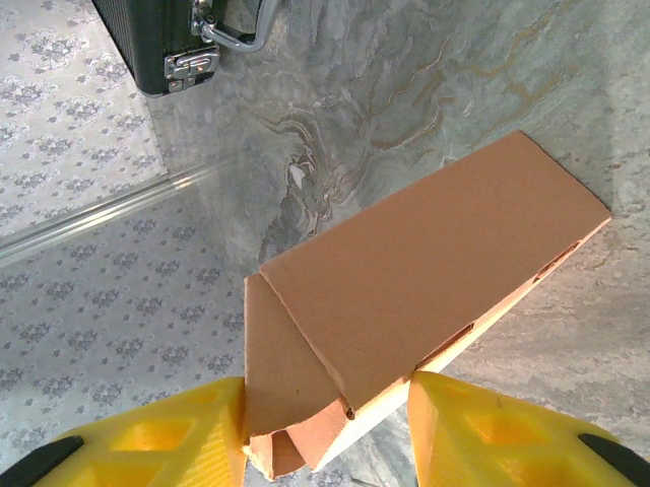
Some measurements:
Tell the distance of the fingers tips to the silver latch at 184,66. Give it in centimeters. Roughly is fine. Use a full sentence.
The gap from the gripper tips to the silver latch at 184,66 is around 26 centimeters.
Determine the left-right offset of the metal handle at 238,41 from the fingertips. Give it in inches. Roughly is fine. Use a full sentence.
Centering the tool tip on the metal handle at 238,41 calls for a sideways translation of 2 inches to the left.
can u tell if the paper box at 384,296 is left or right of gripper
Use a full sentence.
The lateral correction needed for the paper box at 384,296 is to the right.
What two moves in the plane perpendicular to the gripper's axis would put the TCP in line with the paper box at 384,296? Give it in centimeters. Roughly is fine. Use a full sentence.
The in-plane displacement from the gripper axis to the paper box at 384,296 amounts to 1 centimeter to the right and 2 centimeters up.
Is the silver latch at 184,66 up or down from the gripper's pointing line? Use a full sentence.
In the gripper's frame, pointing straight at the silver latch at 184,66 requires the gripper to move up.
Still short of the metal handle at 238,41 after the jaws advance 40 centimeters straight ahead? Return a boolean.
False
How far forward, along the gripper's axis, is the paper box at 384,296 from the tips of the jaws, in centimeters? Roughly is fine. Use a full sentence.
The gripper's remaining advance to be level with the paper box at 384,296 is 1 centimeter.
